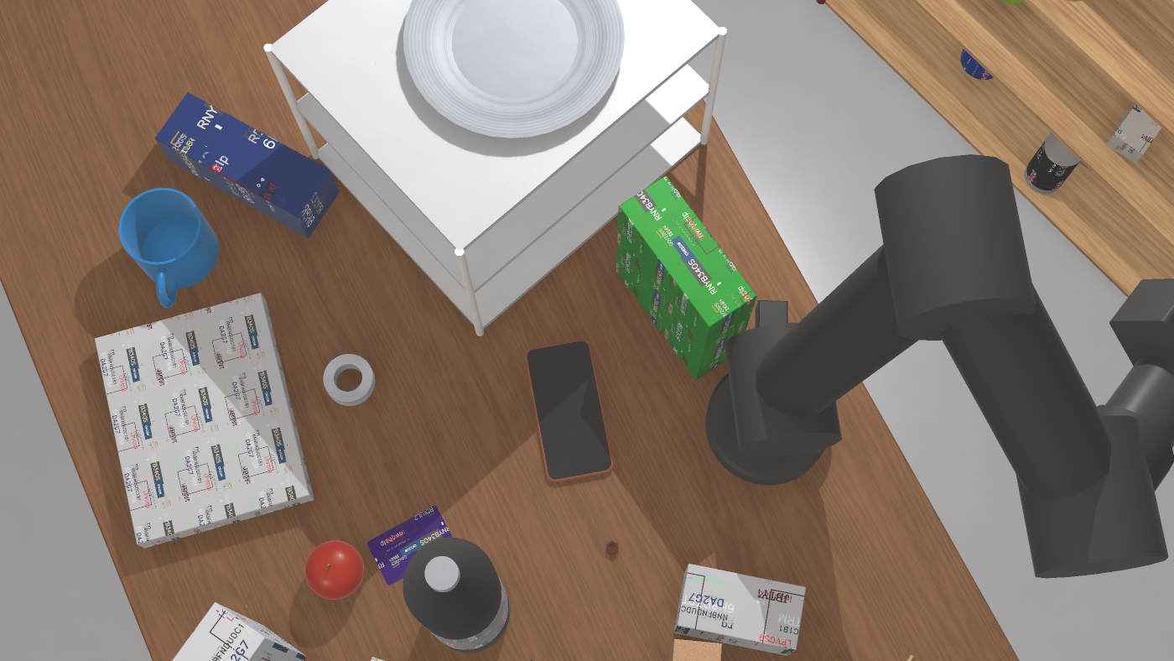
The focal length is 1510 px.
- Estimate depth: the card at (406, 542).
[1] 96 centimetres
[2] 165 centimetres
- 2
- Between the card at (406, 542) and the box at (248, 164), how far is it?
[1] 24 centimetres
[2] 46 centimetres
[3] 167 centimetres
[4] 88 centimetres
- 2
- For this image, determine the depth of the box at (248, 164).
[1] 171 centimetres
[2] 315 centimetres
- 1
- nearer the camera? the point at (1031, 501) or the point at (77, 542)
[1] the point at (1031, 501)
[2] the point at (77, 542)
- 1
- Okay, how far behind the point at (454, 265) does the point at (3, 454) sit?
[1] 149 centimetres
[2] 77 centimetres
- 2
